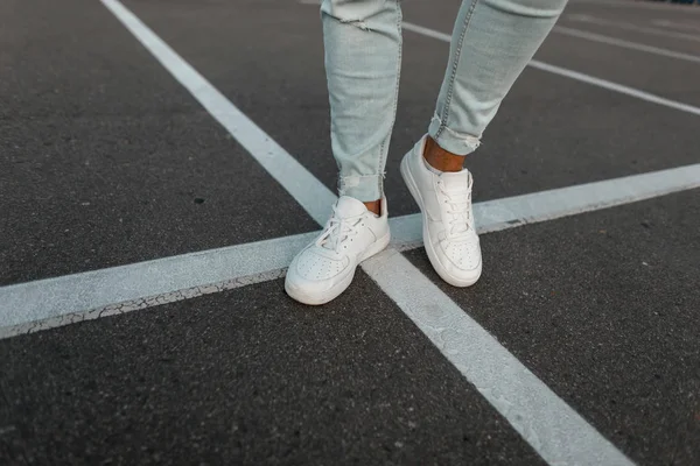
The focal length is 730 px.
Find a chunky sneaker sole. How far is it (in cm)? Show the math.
Position in the image: (426, 233)
Opposite edges: (401, 160), (461, 287)
Apparent size = √((461 − 401)² + (287 − 160)²) = 140 px
Physical size ≈ 27.3 cm
Distance = focal length × physical size / apparent size = 730 × 27.3 / 140 = 142.3 cm
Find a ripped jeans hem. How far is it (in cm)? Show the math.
Position in the image: (453, 138)
Opposite edges: (428, 127), (475, 149)
Apparent size = √((475 − 428)² + (149 − 127)²) = 52 px
Physical size ≈ 9.8 cm
Distance = focal length × physical size / apparent size = 730 × 9.8 / 52 = 137.6 cm
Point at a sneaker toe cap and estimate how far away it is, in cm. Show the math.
Position in the image: (315, 270)
Opposite edges: (287, 274), (347, 266)
Apparent size = √((347 − 287)² + (274 − 266)²) = 61 px
Physical size ≈ 11.1 cm
Distance = focal length × physical size / apparent size = 730 × 11.1 / 61 = 132.8 cm
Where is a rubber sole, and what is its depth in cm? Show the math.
Position in the image: (341, 283)
Opposite edges: (300, 302), (390, 240)
Apparent size = √((390 − 300)² + (302 − 240)²) = 109 px
Physical size ≈ 19.9 cm
Distance = focal length × physical size / apparent size = 730 × 19.9 / 109 = 133.3 cm
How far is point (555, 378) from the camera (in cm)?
124.8
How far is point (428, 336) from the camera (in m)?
1.303
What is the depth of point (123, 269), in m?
1.387
